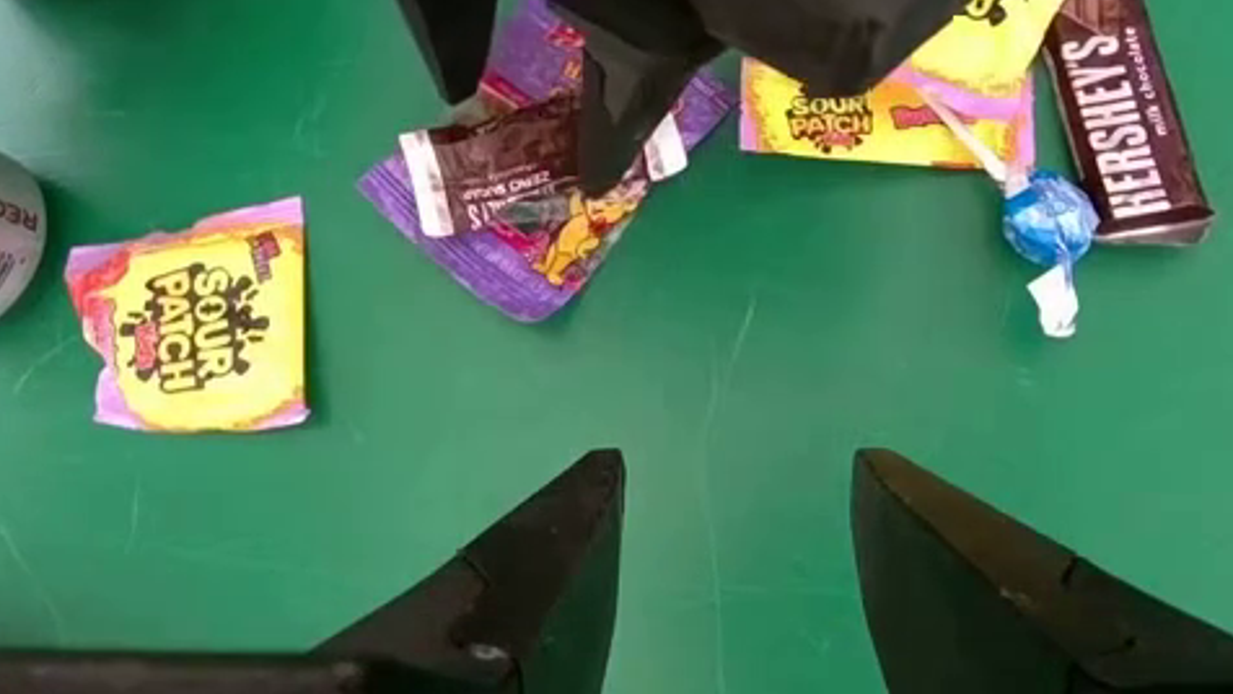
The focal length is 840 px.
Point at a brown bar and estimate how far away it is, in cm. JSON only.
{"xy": [1125, 130], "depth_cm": 21.5}
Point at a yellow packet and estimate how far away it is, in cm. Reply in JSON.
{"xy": [187, 299], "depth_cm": 25.0}
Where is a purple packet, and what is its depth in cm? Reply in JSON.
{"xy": [527, 260], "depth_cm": 24.1}
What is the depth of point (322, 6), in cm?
28.0
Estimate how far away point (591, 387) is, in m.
0.236
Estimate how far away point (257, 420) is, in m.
0.244
